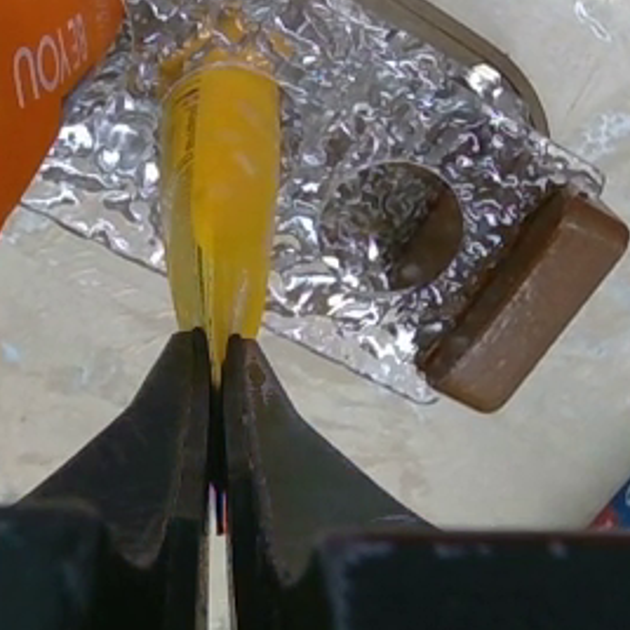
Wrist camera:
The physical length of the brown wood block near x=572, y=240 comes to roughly 0.058 m.
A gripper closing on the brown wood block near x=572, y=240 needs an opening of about 0.022 m.
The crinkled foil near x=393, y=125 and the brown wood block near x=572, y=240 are 0.049 m apart.
